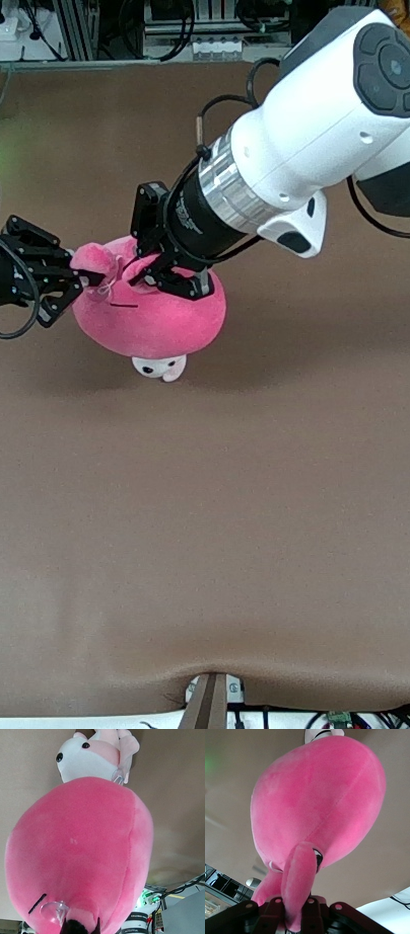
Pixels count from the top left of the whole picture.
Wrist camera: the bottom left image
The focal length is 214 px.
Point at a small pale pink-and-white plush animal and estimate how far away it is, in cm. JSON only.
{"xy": [89, 755], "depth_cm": 30.5}
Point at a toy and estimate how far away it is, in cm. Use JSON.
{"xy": [78, 843], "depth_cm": 16.3}
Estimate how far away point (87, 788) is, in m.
0.186
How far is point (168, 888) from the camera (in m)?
1.004
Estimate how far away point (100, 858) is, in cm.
15.8
